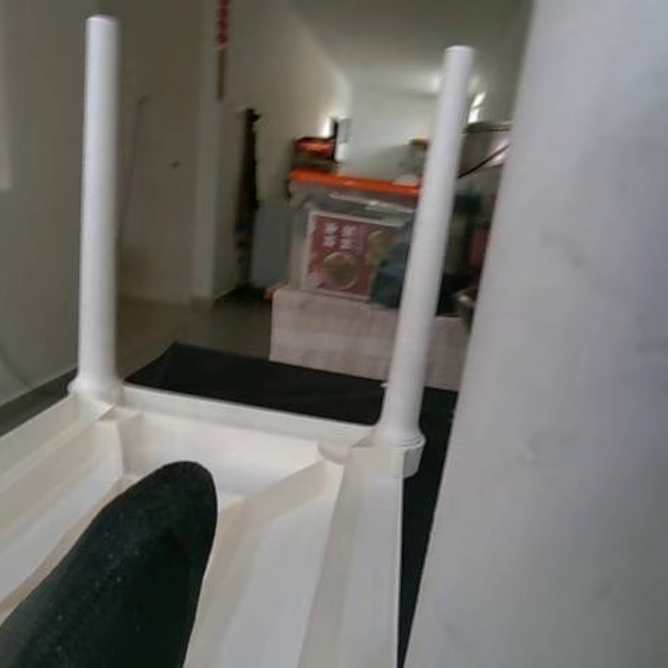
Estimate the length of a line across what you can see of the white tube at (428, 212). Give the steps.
Real size ≈ 34.5 cm
Edge pixels: (397, 446), (451, 47)
Size in pixels = √((451 - 397)² + (446 - 47)²) = 403 px
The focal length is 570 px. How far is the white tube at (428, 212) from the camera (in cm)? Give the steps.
Distance from the camera = focal length · real size / size in pixels = 570 · 34.5 / 403 = 48.8 cm
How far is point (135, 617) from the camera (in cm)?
6.8
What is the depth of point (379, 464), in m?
0.51
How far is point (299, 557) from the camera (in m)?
0.41
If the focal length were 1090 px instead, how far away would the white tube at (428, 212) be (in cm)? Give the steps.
Distance from the camera = focal length · real size / size in pixels = 1090 · 34.5 / 403 = 93.3 cm
